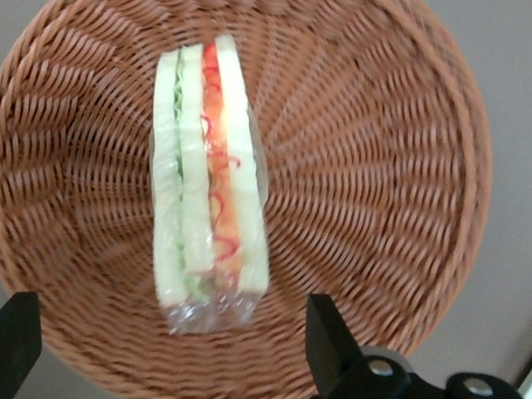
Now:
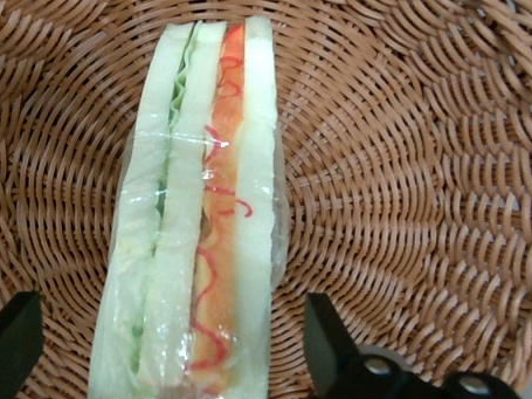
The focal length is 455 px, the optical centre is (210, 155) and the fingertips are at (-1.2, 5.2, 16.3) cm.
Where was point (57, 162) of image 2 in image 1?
[100, 168]
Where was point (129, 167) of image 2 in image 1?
[155, 151]
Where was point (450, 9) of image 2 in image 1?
[356, 7]
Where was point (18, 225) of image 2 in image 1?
[78, 223]
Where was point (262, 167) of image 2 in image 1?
[242, 134]
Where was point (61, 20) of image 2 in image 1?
[86, 65]
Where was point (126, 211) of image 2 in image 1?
[159, 177]
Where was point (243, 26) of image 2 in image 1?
[214, 44]
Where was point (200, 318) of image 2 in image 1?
[218, 231]
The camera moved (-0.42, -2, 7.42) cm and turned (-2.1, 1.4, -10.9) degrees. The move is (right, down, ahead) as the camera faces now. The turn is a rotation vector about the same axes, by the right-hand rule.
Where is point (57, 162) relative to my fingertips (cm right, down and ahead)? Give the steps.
In image 1: (100, 168)
Lens distortion: small
With the camera's turn undone = (100, 168) rotated by (2.1, -1.4, 10.9) degrees = (89, 129)
Parallax in y = 129 - 162 = -33 px
Pixels from centre = 129 - 155 = -26 px
Depth = (focal length × move down - pixels from centre × move ahead) / parallax = (455 × (-2) - (-26) × 7.42) / (-33) = (-910 - (-192.92)) / (-33) = -717.08 / (-33) = 21.7 cm
Right of the camera = (x - centre x) × depth / focal length = (57 - 210) × 21.7 / 455 = -7.3 cm
Down from the camera = (y - centre y) × depth / focal length = (162 - 155) × 21.7 / 455 = 0.3 cm
Offset = (right, down, depth) - fingertips = (-7.3, 0.3, 21.7) - (-1.2, 5.2, 16.3) = (-6.1, -4.9, 5.4) cm
If I closed now, would that point be between the fingertips? no
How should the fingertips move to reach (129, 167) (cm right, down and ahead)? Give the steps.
In image 1: (155, 151)
Lens distortion: small
With the camera's turn undone = (155, 151) rotated by (2.1, -1.4, 10.9) degrees = (147, 123)
Parallax in y = 123 - 167 = -44 px
Pixels from centre = 123 - 155 = -32 px
Depth = (focal length × move down - pixels from centre × move ahead) / parallax = (455 × (-2) - (-32) × 7.42) / (-44) = (-910 - (-237.44)) / (-44) = -672.56 / (-44) = 15.3 cm
Right of the camera = (x - centre x) × depth / focal length = (129 - 210) × 15.3 / 455 = -2.7 cm
Down from the camera = (y - centre y) × depth / focal length = (167 - 155) × 15.3 / 455 = 0.4 cm
Offset = (right, down, depth) - fingertips = (-2.7, 0.4, 15.3) - (-1.2, 5.2, 16.3) = (-1.5, -4.8, -1.0) cm
If I closed now, would that point be between the fingertips? no
